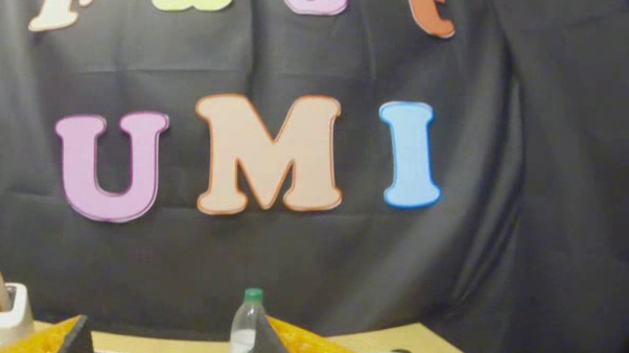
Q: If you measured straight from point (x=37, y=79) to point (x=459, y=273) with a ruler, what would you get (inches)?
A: ~52.2 inches
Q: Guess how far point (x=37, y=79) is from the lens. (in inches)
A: ~26.6 inches
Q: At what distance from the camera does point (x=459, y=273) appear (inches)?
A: ~34.1 inches
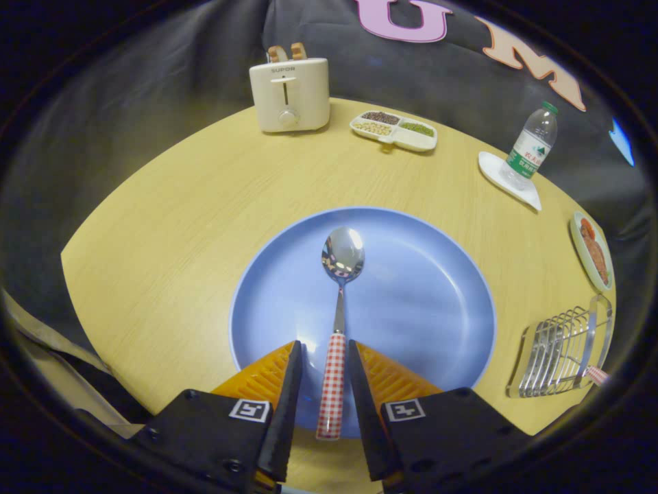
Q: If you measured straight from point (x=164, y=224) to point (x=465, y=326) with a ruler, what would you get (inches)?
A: ~14.6 inches
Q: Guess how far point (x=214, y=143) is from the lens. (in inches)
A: ~14.0 inches
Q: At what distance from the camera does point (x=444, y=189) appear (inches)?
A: ~10.8 inches
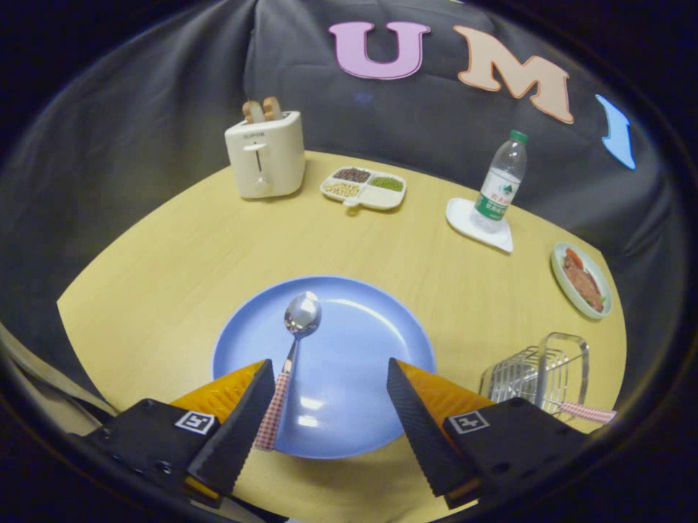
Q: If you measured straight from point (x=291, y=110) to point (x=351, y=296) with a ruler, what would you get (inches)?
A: ~29.4 inches
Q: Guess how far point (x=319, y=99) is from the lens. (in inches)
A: ~22.3 inches
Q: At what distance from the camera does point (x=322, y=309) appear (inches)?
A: ~10.2 inches
